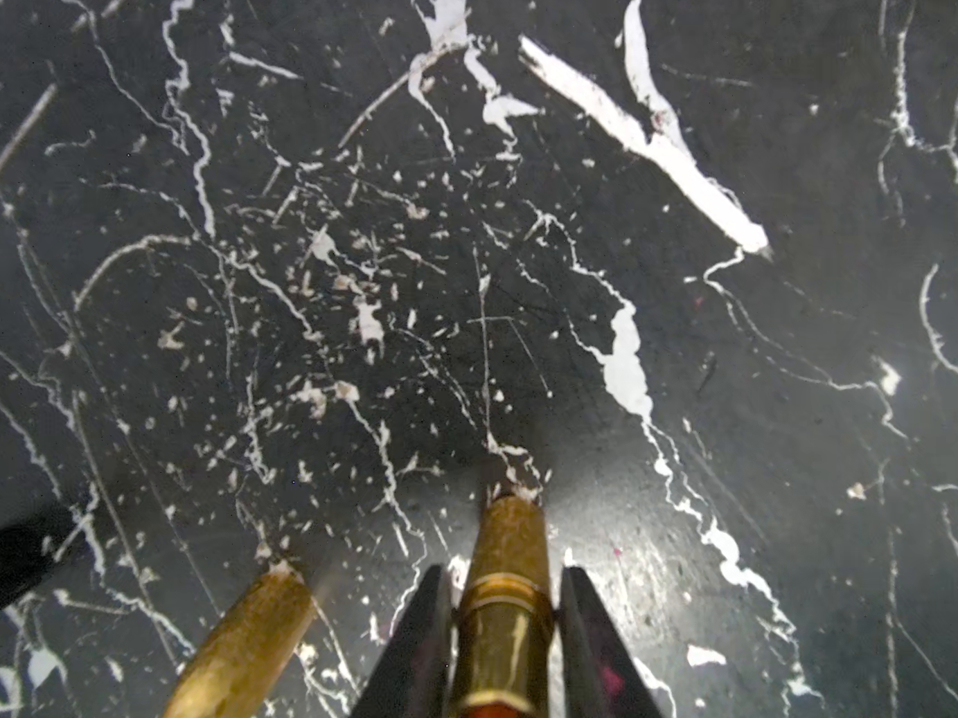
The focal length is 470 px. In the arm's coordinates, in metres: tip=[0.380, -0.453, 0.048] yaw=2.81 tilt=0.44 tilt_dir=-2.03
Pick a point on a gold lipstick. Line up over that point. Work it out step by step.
Gold lipstick: at (505, 615)
Going straight down, the gripper lands at: (511, 593)
Offset right in the image ≈ -0.002 m
Offset up in the image ≈ 0.003 m
Image right, in the arm's axes = (cos(yaw), sin(yaw)) = (cos(2.81), sin(2.81)) = (-0.946, 0.326)
Image up, in the arm's axes = (-sin(yaw), cos(yaw)) = (-0.326, -0.946)
Move = offset right × image right + offset up × image up = -0.002 × (-0.946, 0.326) + 0.003 × (-0.326, -0.946) = (0.001, -0.003) m
Goal = tip + move = (0.380, -0.453) + (0.001, -0.003) = (0.381, -0.456) m
Length of the move = √(0.001² + (-0.003)²) = 0.003 m
Lined up before the move (within 0.02 m)? 0.003 < 0.02, so yes
